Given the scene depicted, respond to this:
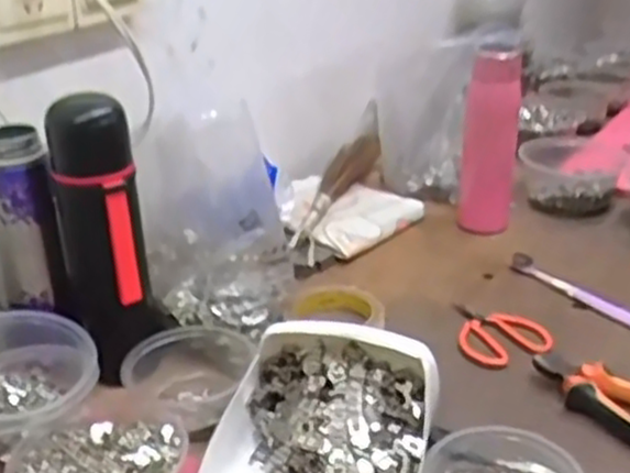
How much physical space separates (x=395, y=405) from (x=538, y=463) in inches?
4.47

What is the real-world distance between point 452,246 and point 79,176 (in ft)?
1.57

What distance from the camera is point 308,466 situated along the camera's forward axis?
1.906 ft

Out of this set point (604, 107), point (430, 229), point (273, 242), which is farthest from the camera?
point (604, 107)

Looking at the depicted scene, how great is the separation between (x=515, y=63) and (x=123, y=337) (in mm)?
545

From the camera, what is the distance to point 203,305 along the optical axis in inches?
29.16

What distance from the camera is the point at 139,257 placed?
68.6 centimetres

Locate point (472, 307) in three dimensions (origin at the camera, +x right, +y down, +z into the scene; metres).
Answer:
(0.160, 0.072, 0.831)

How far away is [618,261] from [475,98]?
0.846 feet

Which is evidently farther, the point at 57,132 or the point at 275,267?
the point at 275,267

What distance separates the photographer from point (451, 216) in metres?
1.04

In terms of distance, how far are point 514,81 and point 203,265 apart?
0.43 meters

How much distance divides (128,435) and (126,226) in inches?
6.49

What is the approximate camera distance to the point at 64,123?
2.090 feet

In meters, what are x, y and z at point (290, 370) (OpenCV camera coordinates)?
(-0.020, 0.108, 0.666)

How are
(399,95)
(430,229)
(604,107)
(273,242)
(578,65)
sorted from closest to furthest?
(273,242), (430,229), (399,95), (604,107), (578,65)

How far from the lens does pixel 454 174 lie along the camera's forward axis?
3.557 feet

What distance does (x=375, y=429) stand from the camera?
0.59m

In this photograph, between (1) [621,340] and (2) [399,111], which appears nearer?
(1) [621,340]

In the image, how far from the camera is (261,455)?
627mm

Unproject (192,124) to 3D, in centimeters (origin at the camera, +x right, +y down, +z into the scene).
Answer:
(-10.4, -9.5, 70.0)

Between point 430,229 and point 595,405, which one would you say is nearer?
point 595,405

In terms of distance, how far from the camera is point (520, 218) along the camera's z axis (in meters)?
1.02
